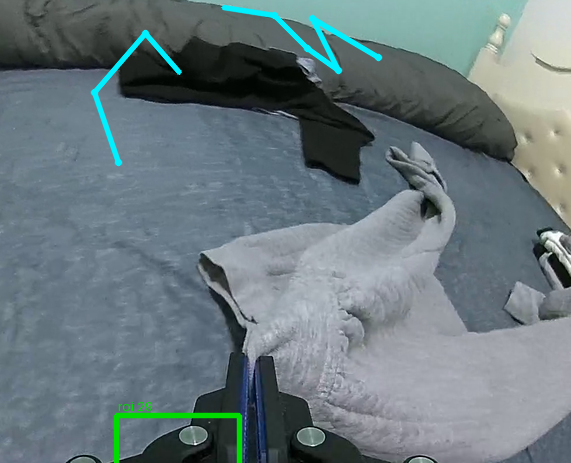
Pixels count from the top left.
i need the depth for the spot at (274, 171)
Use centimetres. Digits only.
57.6
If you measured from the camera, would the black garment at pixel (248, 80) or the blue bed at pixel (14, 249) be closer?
blue bed
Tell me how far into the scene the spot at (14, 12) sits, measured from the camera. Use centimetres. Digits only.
49.4
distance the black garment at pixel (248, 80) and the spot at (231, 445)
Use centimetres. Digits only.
71.4
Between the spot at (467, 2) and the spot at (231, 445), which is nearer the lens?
spot at (231, 445)
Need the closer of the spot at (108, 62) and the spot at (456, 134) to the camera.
spot at (108, 62)
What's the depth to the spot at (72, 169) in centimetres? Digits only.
41.6
